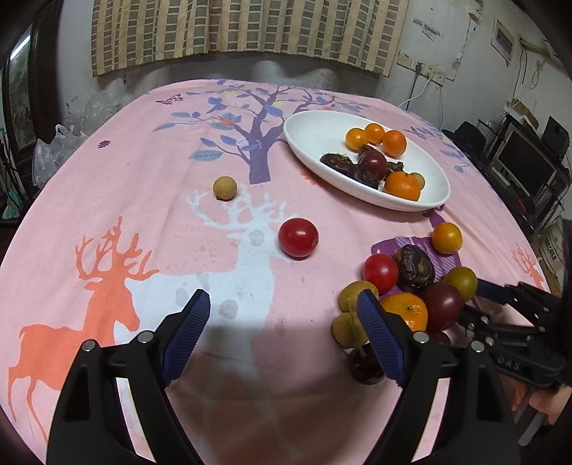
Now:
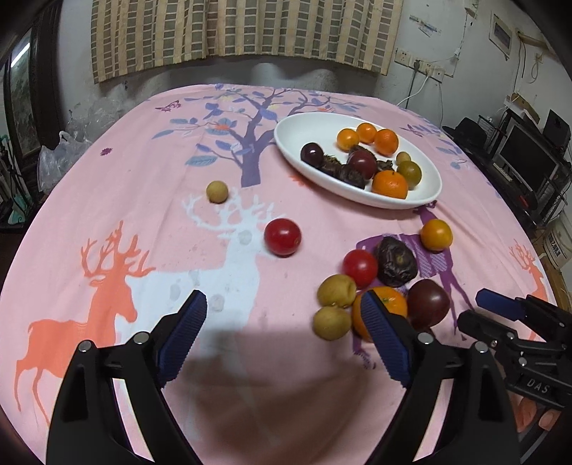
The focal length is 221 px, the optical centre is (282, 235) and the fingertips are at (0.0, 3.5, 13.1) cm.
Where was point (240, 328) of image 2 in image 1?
[255, 336]
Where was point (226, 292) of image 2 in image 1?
[238, 297]
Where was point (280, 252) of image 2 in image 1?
[295, 254]
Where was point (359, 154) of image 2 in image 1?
[371, 154]
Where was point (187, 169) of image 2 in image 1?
[191, 164]
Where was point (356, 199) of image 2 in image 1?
[369, 200]
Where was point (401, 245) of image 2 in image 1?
[418, 249]
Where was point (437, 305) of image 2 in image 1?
[454, 310]
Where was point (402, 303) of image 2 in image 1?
[424, 309]
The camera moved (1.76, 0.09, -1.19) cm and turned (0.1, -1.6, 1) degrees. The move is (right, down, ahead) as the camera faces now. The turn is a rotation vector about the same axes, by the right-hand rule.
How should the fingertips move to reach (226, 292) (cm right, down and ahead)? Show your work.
Match in image 1: (238, 297)
Lens distortion: too large to triangulate
Depth by eye ≈ 16.2 cm
Right of the camera ≈ -4.4 cm
Down from the camera ≈ 4.4 cm
From the fingertips = (right, down, depth) − fingertips = (-4.4, 4.4, 16.2) − (0.0, 3.5, 13.1) = (-4.4, 0.9, 3.1) cm
Is that point where the fingertips would close? no
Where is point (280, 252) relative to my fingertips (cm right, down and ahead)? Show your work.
Match in image 1: (295, 254)
Lens distortion: small
Corrected for the turn = (295, 254) rotated by (-0.1, 1.6, -1) degrees = (302, 254)
Parallax in x = 302 − 280 = 22 px
Pixels from centre = 302 − 282 = 20 px
Depth = (focal length × move right − pixels from centre × move ahead) / parallax = (221 × 1.76 − 20 × (-1.19)) / 22 = (388.96 − (-23.8)) / 22 = 412.76 / 22 = 18.8 cm
Right of the camera = (x − centre x) × depth / focal length = (280 − 282) × 18.8 / 221 = -0.2 cm
Down from the camera = (y − centre y) × depth / focal length = (252 − 235) × 18.8 / 221 = 1.4 cm
From the fingertips = (right, down, depth) − fingertips = (-0.2, 1.4, 18.8) − (0.0, 3.5, 13.1) = (-0.2, -2.1, 5.7) cm
Is that point where the fingertips would close? no
